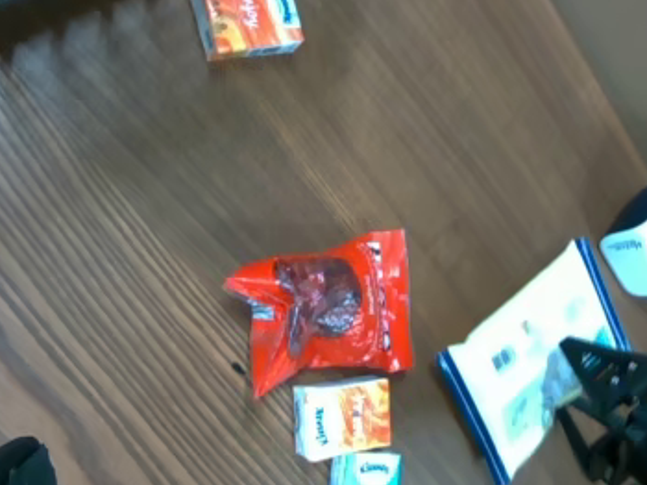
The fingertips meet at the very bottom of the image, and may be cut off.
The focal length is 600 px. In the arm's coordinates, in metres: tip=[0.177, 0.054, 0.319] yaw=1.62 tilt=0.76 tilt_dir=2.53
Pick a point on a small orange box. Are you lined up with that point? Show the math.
Small orange box: at (244, 8)
Where the gripper would land if lowered straight down: (88, 359)
Offset right in the image ≈ 0.088 m
Offset up in the image ≈ 0.252 m
Image right, in the arm's axes = (cos(yaw), sin(yaw)) = (cos(1.62), sin(1.62)) = (-0.049, 0.999)
Image up, in the arm's axes = (-sin(yaw), cos(yaw)) = (-0.999, -0.049)
Move = offset right × image right + offset up × image up = 0.088 × (-0.049, 0.999) + 0.252 × (-0.999, -0.049) = (-0.256, 0.076) m
Target = tip + move = (0.177, 0.054) + (-0.256, 0.076) = (-0.079, 0.130) m
Distance to move = √((-0.256)² + 0.076²) = 0.267 m
Lined up (within 0.02 m)? 0.267 ≥ 0.02, so no
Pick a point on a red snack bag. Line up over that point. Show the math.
Red snack bag: at (329, 298)
Where the gripper would land if lowered straight down: (88, 359)
Offset right in the image ≈ 0.151 m
Offset up in the image ≈ 0.043 m
Image right, in the arm's axes = (cos(yaw), sin(yaw)) = (cos(1.62), sin(1.62)) = (-0.049, 0.999)
Image up, in the arm's axes = (-sin(yaw), cos(yaw)) = (-0.999, -0.049)
Move = offset right × image right + offset up × image up = 0.151 × (-0.049, 0.999) + 0.043 × (-0.999, -0.049) = (-0.050, 0.149) m
Target = tip + move = (0.177, 0.054) + (-0.050, 0.149) = (0.127, 0.203) m
Distance to move = √((-0.050)² + 0.149²) = 0.157 m
Lined up before moving (within 0.02 m)? 0.157 ≥ 0.02, so no
